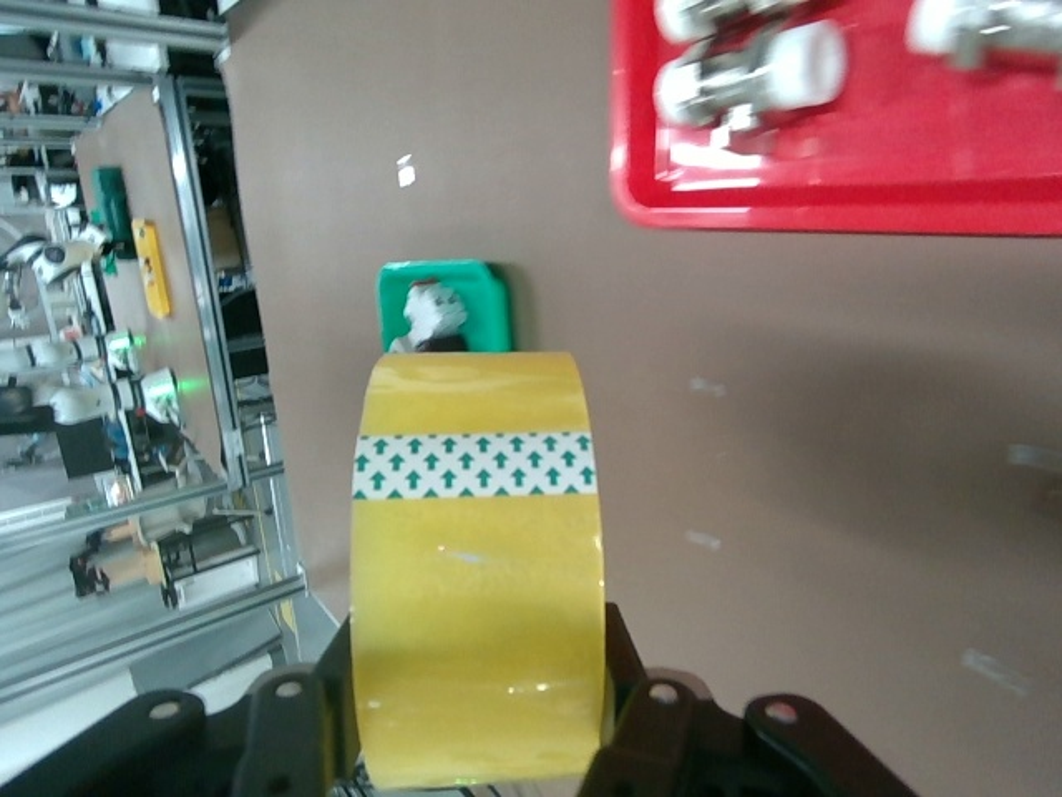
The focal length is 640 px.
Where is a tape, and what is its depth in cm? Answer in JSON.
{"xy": [473, 550], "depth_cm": 12.9}
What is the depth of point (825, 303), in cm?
40.1
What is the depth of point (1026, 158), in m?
0.304
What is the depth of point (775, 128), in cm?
39.5
